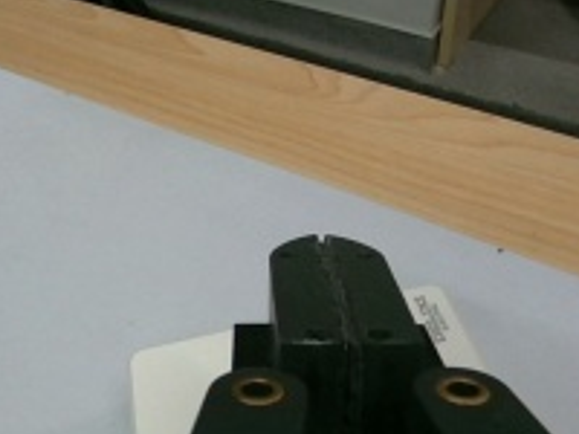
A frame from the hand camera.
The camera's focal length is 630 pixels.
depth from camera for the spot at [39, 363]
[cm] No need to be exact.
19 centimetres

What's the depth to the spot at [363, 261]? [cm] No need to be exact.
10 centimetres

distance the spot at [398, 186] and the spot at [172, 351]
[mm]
136 millimetres

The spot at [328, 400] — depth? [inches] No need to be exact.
3 inches

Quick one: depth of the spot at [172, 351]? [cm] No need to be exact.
16 centimetres

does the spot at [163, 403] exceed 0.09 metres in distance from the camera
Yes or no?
Yes

